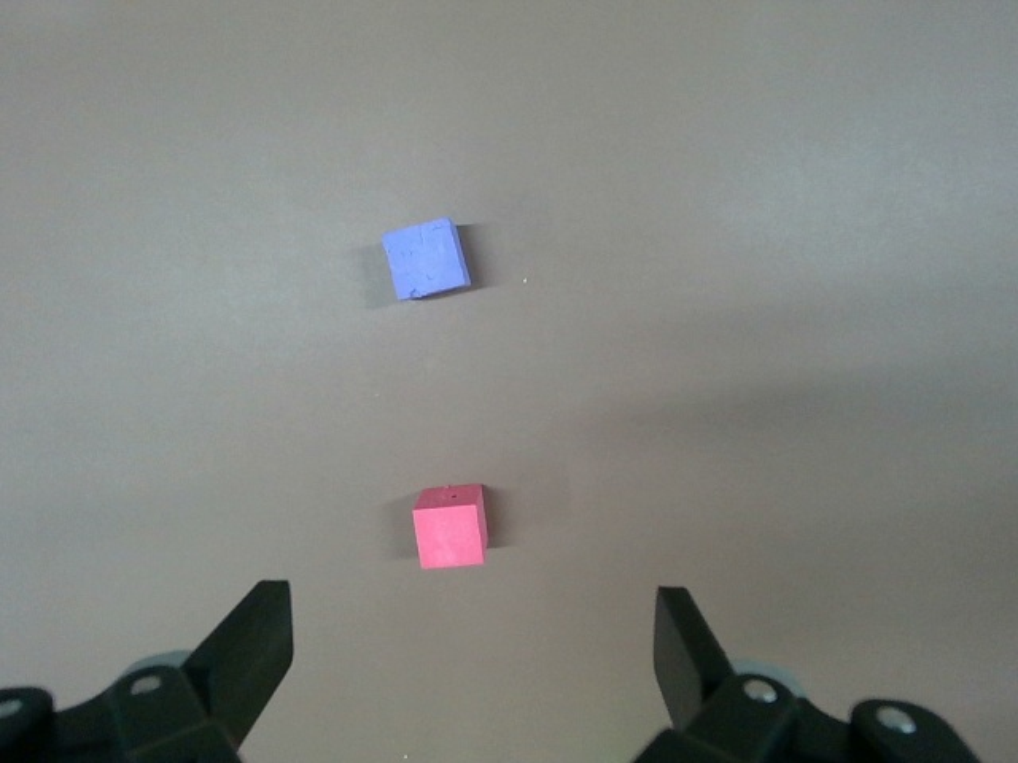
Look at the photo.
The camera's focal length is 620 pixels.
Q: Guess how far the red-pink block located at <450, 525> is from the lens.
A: 57.5 cm
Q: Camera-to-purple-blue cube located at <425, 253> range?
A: 53.7 cm
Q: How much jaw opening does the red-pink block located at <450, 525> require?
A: 6.5 cm
